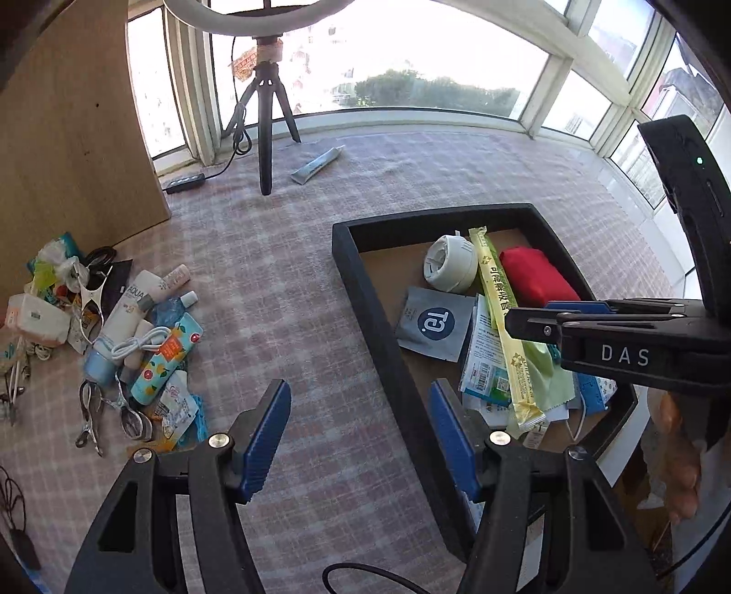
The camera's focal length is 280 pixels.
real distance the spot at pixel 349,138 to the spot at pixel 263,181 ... 21 cm
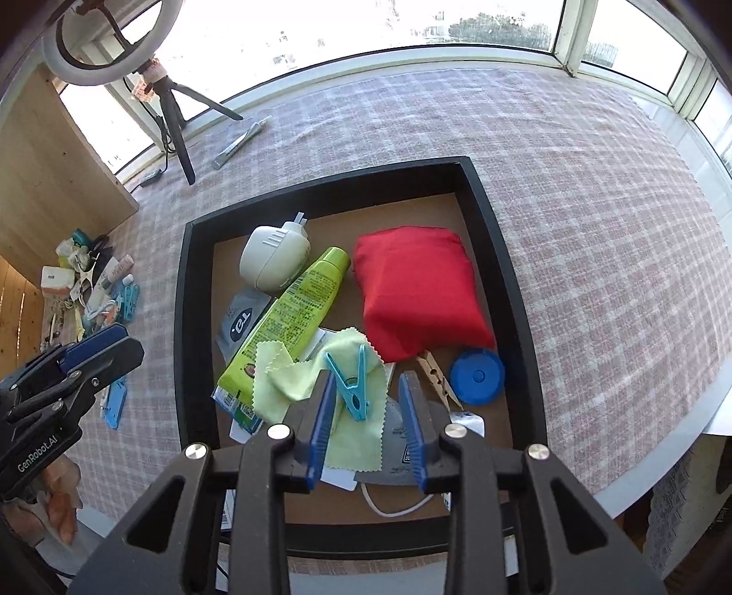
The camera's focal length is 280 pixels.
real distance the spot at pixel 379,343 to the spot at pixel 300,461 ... 14 cm
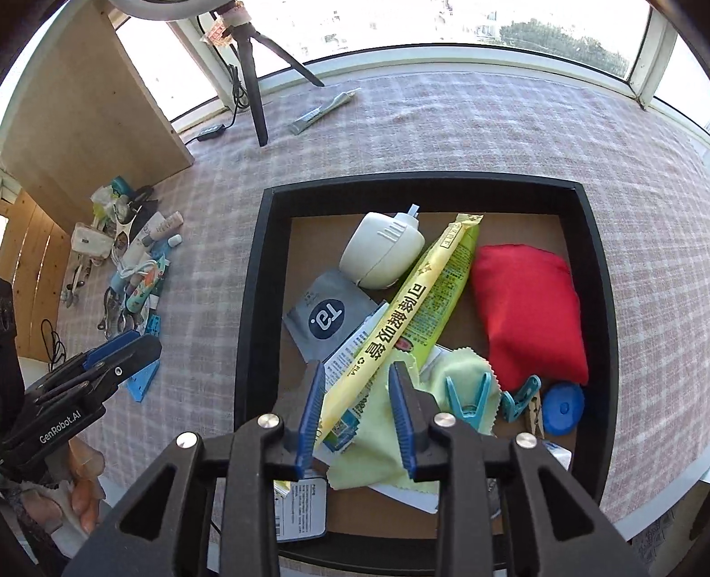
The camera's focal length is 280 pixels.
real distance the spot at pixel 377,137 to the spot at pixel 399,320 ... 25 cm
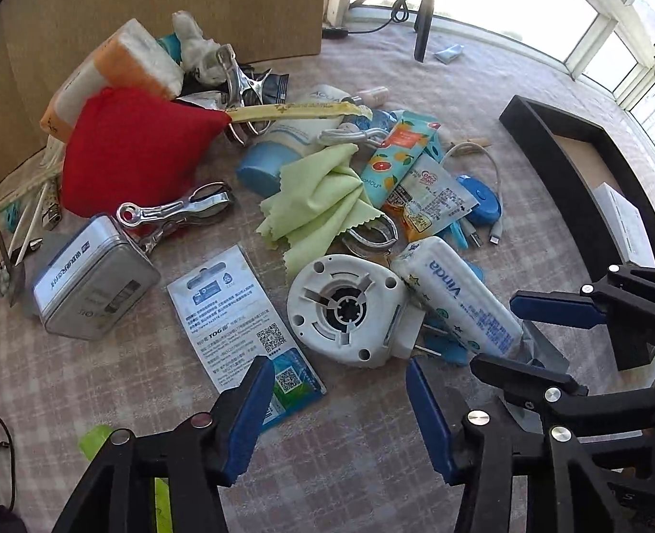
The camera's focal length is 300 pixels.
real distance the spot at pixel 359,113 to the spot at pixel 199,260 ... 14 cm
